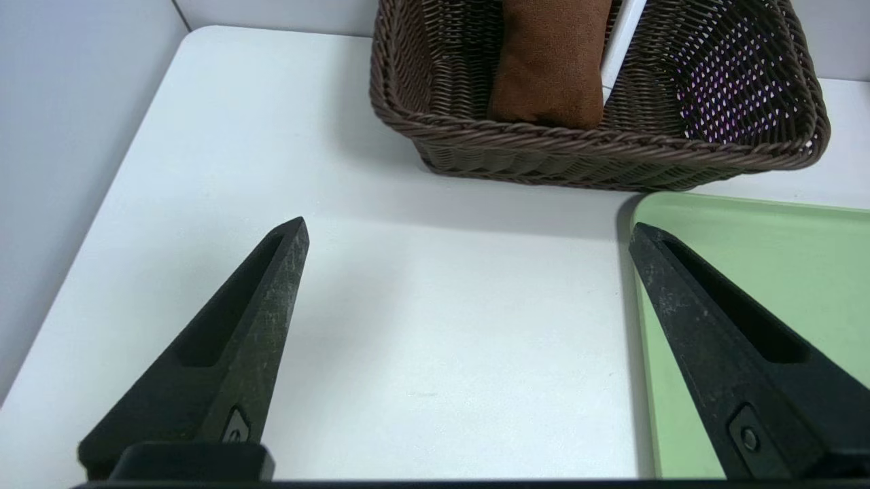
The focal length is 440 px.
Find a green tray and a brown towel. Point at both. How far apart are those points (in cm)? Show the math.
Green tray: at (790, 248), depth ≈ 34.6 cm
Brown towel: at (548, 75), depth ≈ 32.6 cm
Offset across the image ≈ 23.8 cm
Depth offset = 34.6 - 32.6 = 2.0 cm
Total distance = √(offset across the image² + depth offset²) = √(23.8² + 2.0²) = 23.9 cm
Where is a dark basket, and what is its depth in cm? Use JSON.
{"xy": [714, 111], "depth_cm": 35.9}
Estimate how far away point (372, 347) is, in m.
0.308
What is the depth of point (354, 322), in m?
0.316
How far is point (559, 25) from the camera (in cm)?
31.8
